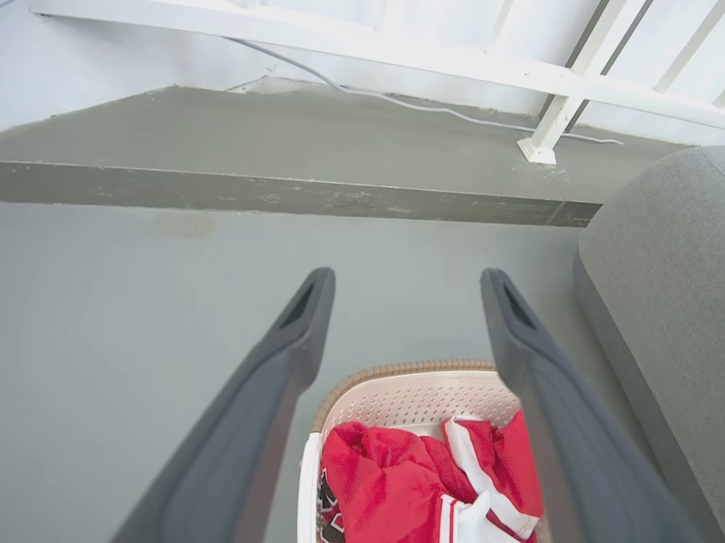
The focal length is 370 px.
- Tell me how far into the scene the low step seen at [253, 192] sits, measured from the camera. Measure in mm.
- 605 mm
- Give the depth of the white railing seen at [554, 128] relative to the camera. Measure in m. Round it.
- 0.72 m
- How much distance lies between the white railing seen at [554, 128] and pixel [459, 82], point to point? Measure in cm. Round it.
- 25 cm
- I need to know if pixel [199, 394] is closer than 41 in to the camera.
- yes
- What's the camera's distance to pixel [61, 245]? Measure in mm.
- 544 mm
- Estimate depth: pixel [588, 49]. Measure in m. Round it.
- 0.62 m
